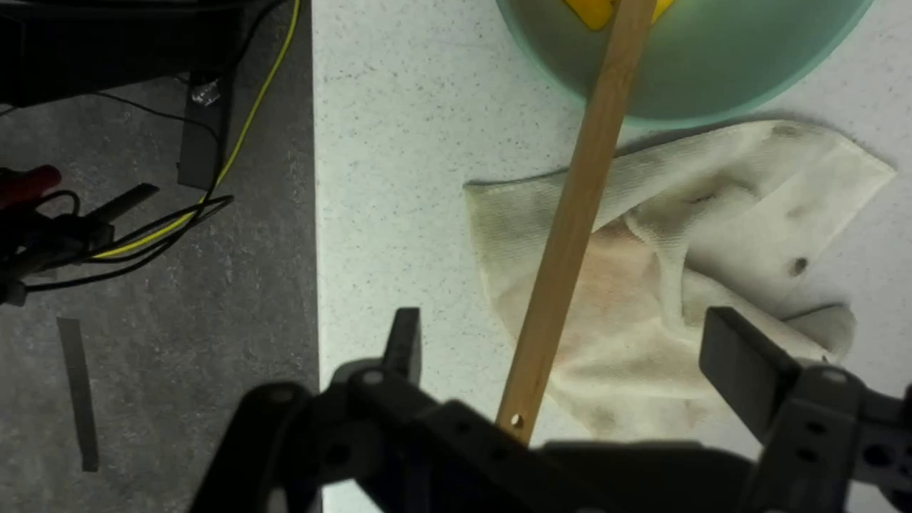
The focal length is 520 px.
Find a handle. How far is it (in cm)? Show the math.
Pixel: (571, 241)
Edges: (555, 212), (592, 223)
Size in the image = √((592 − 555)² + (223 − 212)²) = 39 px
Real size ≈ 1.5 cm
Depth = focal length × real size / size in the image = 520 × 1.5 / 39 = 20.0 cm
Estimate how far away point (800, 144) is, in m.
0.31
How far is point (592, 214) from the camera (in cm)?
20.0
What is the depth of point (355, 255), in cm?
33.1
